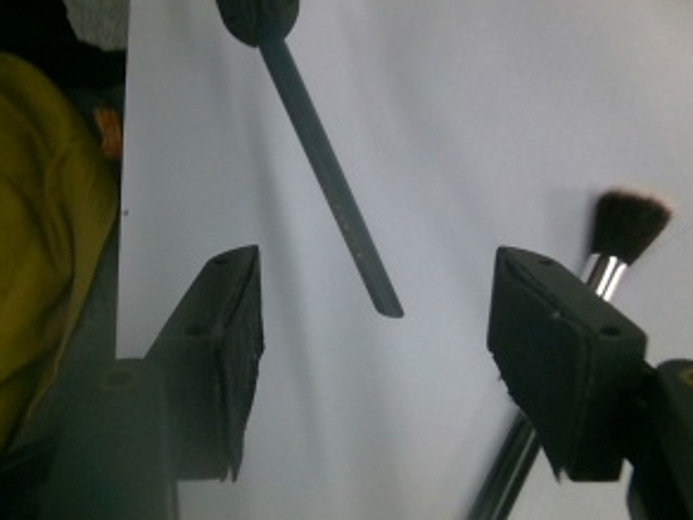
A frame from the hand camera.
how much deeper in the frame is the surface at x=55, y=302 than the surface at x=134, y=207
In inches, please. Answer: 2.7 inches
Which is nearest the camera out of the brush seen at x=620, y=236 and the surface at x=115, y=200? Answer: the brush seen at x=620, y=236
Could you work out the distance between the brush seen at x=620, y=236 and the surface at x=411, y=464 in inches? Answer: 4.6 inches
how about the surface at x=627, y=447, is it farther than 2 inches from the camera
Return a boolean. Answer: true
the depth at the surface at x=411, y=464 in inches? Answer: 7.6 inches
